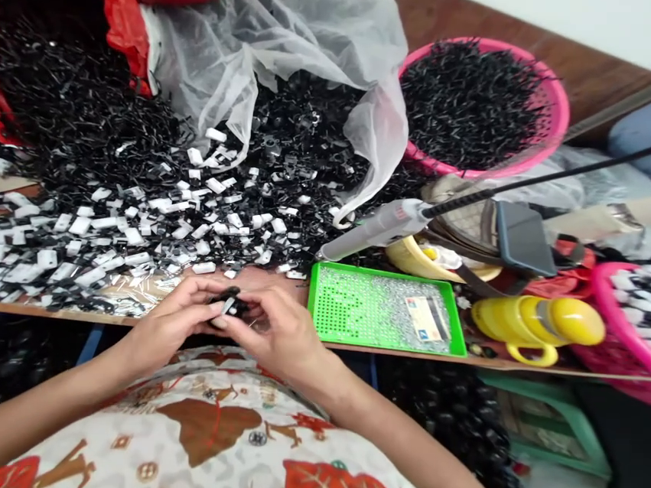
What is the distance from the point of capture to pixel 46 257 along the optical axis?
234 mm

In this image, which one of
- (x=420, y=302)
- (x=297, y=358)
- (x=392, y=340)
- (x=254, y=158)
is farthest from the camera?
(x=420, y=302)

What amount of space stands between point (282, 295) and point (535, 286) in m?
0.486

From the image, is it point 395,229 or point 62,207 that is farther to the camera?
point 62,207

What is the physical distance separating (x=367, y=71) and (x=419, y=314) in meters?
0.517

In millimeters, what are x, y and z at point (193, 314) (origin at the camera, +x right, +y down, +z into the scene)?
(-121, 87, 204)

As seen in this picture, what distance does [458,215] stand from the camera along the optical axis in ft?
1.447

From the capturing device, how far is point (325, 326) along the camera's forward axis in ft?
1.244

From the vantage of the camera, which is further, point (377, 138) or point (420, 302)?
point (420, 302)

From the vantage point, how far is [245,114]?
0.341 metres

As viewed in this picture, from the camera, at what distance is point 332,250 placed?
344 millimetres

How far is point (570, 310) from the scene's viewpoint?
438 mm

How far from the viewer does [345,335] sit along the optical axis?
38.5 centimetres

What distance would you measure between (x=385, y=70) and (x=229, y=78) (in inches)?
9.52

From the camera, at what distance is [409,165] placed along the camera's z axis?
503 mm

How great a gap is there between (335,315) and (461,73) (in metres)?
0.599

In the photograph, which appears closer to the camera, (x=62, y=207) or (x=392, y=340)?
(x=62, y=207)

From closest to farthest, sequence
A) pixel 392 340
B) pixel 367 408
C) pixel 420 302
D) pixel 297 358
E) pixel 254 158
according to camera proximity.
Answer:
1. pixel 297 358
2. pixel 367 408
3. pixel 254 158
4. pixel 392 340
5. pixel 420 302

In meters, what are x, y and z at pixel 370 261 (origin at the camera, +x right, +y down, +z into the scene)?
(0.072, 0.040, 0.457)

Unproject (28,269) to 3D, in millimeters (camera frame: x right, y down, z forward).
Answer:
(-366, 45, 225)

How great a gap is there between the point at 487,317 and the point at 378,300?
7.64 inches

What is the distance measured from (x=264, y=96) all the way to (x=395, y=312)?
0.558 meters

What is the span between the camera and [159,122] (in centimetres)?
31.6
